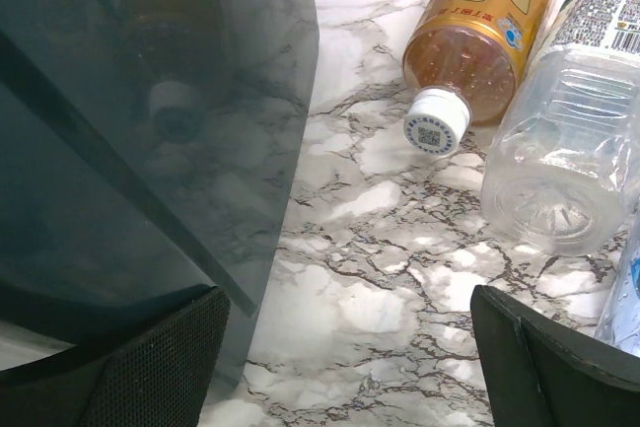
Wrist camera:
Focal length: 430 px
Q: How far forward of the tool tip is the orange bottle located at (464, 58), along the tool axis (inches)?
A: 4.8
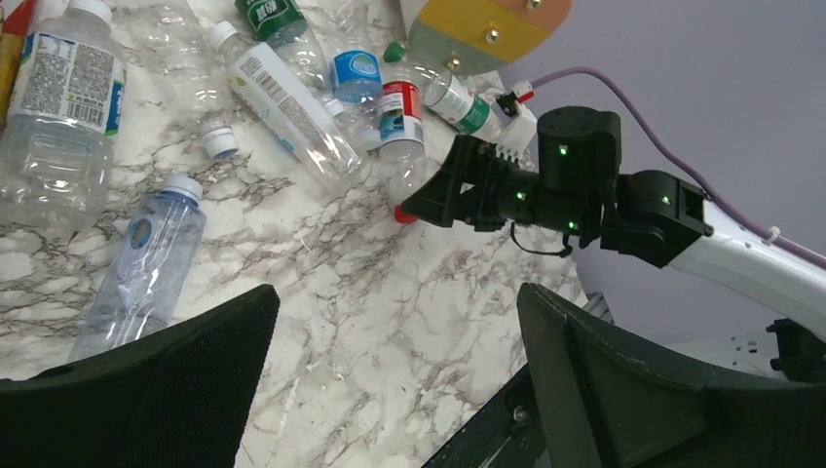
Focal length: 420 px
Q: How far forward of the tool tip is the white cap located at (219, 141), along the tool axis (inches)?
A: 10.0
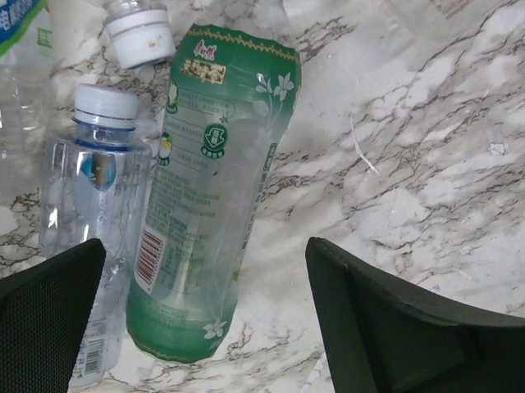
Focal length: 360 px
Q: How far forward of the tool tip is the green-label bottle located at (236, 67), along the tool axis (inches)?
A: 2.2
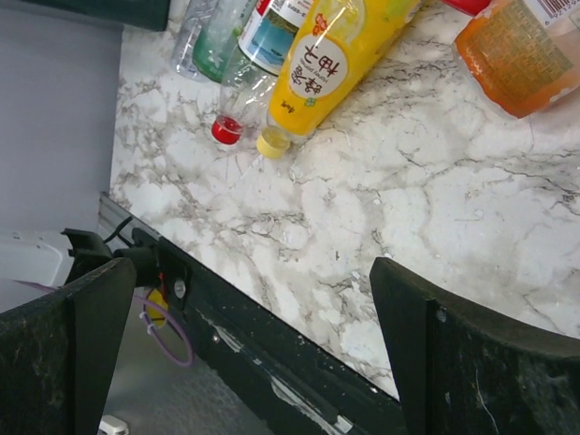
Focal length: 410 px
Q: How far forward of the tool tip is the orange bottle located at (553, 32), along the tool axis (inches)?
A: 4.1
